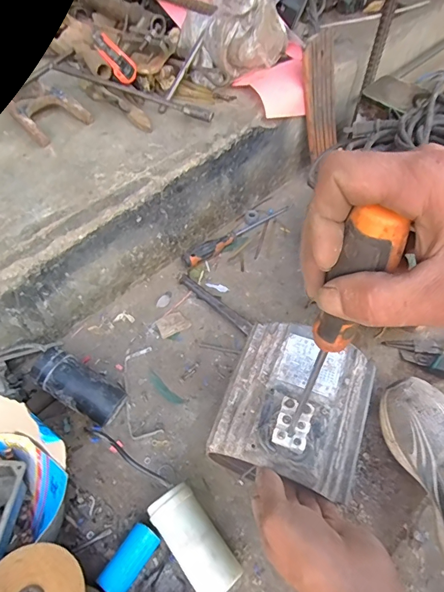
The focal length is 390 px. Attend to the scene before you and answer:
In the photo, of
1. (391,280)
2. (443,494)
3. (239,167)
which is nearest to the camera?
(391,280)

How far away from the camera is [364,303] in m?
0.183

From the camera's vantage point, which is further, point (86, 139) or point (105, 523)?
point (86, 139)

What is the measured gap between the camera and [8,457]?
479 millimetres

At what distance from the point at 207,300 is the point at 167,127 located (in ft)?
0.967

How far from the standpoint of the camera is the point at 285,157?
0.774 metres

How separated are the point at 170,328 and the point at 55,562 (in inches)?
13.24

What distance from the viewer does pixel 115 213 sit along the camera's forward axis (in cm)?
54.8

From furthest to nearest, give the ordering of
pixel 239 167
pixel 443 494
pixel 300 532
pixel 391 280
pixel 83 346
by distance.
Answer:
pixel 239 167
pixel 83 346
pixel 443 494
pixel 300 532
pixel 391 280

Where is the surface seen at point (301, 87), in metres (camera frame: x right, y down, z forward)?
(0.139, -0.367, 0.687)

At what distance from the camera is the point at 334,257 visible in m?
0.194

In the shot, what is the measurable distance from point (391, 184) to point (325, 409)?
0.281 m

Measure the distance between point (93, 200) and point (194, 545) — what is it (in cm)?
45.7

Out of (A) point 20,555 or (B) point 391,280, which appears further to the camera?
(A) point 20,555

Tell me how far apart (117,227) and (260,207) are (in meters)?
0.334

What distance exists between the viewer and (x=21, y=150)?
2.044 feet

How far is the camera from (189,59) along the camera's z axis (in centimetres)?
68.7

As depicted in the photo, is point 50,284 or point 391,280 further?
point 50,284

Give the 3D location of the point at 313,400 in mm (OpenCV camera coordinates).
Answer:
(93, 107, 399)

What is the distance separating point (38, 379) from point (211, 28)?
2.062 ft

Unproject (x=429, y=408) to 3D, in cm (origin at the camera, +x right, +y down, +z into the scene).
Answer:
(26.3, 14.3, 49.6)

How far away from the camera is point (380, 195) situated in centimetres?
17.1

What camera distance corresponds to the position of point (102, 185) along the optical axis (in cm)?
57.3
